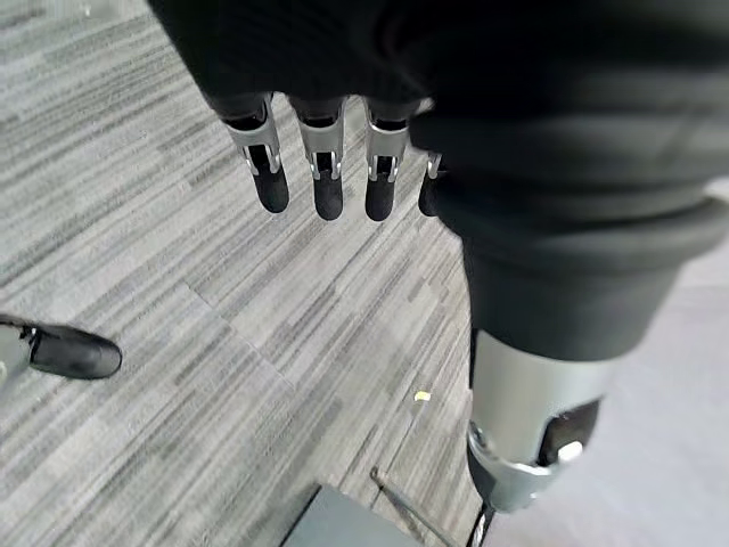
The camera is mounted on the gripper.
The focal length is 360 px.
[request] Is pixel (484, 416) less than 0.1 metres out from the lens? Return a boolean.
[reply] true
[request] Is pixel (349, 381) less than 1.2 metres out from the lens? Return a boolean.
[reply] true
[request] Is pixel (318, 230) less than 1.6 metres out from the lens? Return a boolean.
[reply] true
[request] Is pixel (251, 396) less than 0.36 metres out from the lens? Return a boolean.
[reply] false
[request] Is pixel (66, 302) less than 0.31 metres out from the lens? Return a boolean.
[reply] false
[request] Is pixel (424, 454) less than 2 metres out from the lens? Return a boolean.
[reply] true
